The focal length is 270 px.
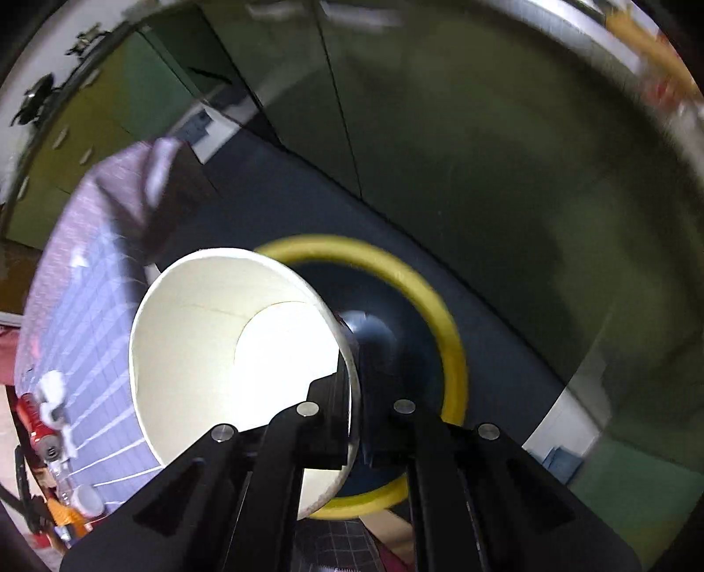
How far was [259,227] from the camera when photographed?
0.943m

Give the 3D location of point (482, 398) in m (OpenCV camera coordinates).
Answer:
(0.429, 0.349, 0.750)

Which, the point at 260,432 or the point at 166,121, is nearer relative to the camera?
the point at 260,432

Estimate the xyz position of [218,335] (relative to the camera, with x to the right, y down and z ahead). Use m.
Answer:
(-0.086, 0.030, 0.163)

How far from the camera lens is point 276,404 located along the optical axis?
16.7 cm

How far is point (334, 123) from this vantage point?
509 mm

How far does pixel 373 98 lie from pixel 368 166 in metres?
0.249

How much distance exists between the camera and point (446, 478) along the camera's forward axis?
50 mm

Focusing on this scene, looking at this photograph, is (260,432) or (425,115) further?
(425,115)

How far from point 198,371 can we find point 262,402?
0.160 feet

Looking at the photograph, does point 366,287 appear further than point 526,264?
No

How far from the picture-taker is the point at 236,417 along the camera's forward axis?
0.523ft

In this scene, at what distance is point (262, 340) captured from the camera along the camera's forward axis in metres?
0.174

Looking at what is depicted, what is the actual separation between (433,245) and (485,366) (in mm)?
420

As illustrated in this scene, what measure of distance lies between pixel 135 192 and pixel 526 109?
436mm

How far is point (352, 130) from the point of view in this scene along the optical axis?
1.600 feet

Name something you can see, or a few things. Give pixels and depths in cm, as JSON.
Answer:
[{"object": "empty paper noodle cup", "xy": [229, 352], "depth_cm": 17.0}]

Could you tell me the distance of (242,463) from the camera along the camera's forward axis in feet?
0.212
